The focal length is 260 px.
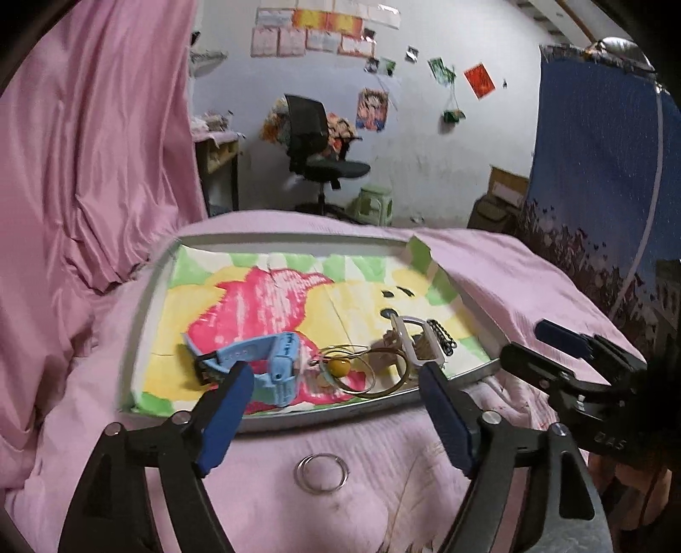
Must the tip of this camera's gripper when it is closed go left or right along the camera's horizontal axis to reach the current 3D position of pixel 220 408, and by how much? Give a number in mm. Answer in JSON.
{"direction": "left", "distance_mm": 39}

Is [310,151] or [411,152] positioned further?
[411,152]

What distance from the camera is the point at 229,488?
0.113m

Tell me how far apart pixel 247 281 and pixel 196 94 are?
2002mm

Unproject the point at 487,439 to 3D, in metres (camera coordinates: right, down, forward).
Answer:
(0.046, 0.044, 0.061)

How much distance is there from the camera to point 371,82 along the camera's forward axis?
153.1 cm

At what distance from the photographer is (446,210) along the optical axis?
2.329 m

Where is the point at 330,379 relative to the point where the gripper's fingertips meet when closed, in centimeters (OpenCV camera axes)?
(-0.5, 2.7, 5.7)

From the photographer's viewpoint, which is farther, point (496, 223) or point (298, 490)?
point (496, 223)

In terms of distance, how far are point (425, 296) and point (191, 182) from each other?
81.2cm

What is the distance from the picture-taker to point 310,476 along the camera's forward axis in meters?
0.132

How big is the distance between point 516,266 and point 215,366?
593 mm

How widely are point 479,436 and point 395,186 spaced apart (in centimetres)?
232.0

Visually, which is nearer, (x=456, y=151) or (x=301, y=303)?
(x=301, y=303)

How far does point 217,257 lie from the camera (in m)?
0.306

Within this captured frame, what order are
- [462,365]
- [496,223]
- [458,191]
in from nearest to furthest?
[462,365]
[496,223]
[458,191]

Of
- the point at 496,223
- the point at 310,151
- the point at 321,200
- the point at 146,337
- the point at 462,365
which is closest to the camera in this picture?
the point at 146,337

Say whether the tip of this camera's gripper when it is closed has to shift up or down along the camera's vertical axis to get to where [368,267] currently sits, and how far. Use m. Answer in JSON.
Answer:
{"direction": "up", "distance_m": 0.075}

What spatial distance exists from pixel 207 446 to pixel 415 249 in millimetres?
377

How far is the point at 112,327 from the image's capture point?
197 millimetres

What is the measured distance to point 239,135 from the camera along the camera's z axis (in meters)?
1.449

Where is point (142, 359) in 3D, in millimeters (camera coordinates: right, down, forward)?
(-153, 50, 161)

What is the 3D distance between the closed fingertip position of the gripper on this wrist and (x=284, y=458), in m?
0.075

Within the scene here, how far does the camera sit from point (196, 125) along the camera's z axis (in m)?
1.037

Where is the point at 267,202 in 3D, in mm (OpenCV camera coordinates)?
(-552, -743, 1950)

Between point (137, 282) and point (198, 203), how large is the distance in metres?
0.610

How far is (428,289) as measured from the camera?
34.1cm
